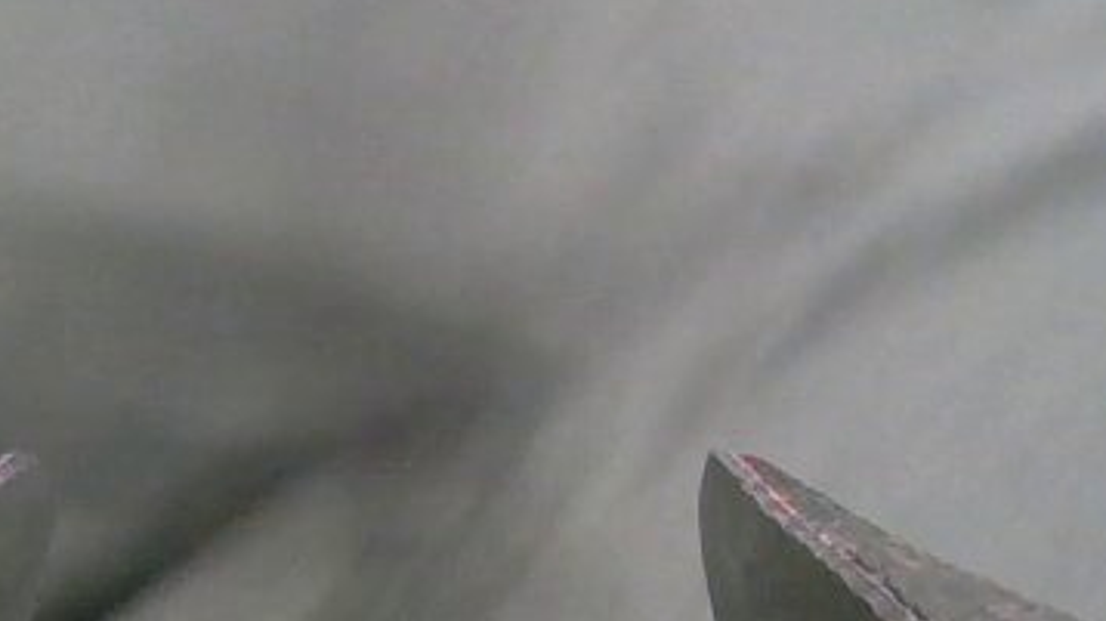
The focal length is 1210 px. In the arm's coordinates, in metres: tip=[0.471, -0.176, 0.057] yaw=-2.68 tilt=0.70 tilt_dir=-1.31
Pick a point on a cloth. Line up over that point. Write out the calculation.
Cloth: at (366, 75)
Where the gripper would land: (342, 409)
Gap right in the picture: about 0.003 m
Gap up in the picture: about 0.050 m
Picture right, in the arm's axes = (cos(yaw), sin(yaw)) = (cos(-2.68), sin(-2.68)) = (-0.895, -0.445)
Picture up, in the arm's axes = (-sin(yaw), cos(yaw)) = (0.445, -0.895)
Move = gap right * picture right + gap up * picture up = 0.003 * (-0.895, -0.445) + 0.050 * (0.445, -0.895) = (0.020, -0.046) m
Target = tip + move = (0.471, -0.176) + (0.020, -0.046) = (0.491, -0.222) m
Length of the move = sqrt(0.020^2 + (-0.046)^2) = 0.050 m
Lined up before the move (within 0.02 m)? 0.050 >= 0.02, so no
